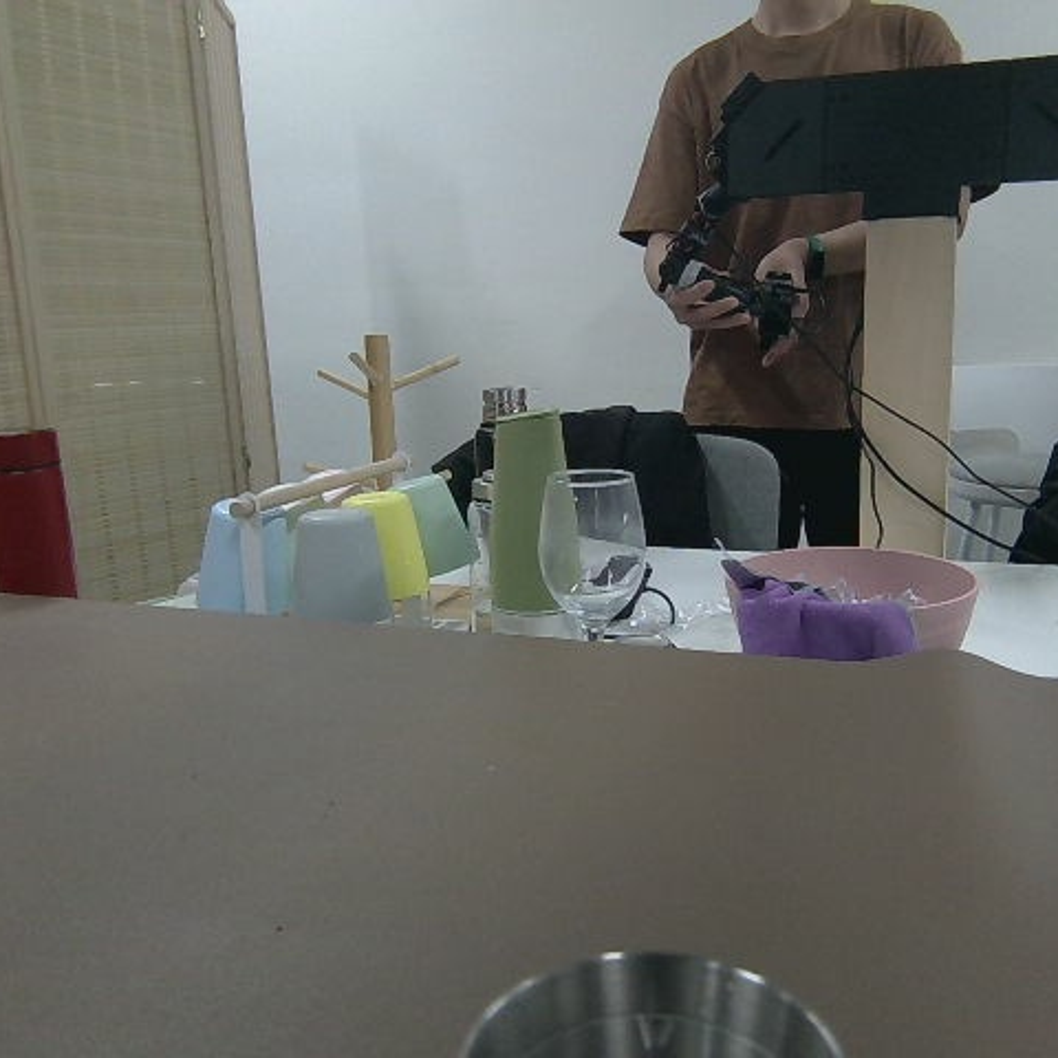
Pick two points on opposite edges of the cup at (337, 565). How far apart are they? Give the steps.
True size ≈ 6.5 cm
Edges: (294, 565), (382, 565)
Size in pixels = 382 - 294 = 88 px
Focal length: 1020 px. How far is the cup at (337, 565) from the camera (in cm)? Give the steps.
Distance = focal length * true size / size in pixels = 1020 * 6.5 / 88 = 75.3 cm
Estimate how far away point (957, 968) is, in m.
0.324
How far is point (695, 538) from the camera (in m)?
1.427
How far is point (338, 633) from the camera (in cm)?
67.8
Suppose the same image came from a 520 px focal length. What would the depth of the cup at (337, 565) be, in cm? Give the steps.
Distance = focal length * true size / size in pixels = 520 * 6.5 / 88 = 38.4 cm
